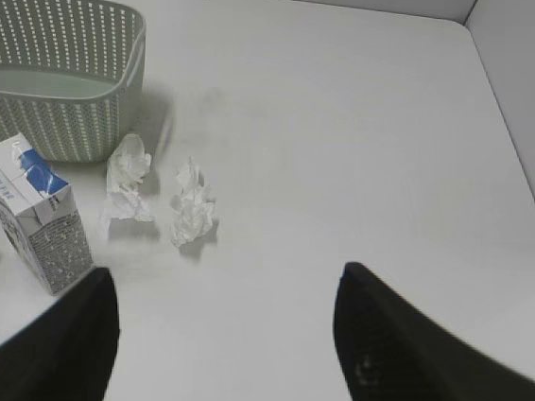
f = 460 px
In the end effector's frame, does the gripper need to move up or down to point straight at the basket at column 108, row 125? Down.
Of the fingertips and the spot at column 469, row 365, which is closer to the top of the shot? The fingertips.
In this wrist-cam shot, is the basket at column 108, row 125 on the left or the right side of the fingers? Left!
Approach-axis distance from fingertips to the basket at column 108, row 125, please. Approx. 286 millimeters.
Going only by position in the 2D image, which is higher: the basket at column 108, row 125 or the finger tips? The basket at column 108, row 125.
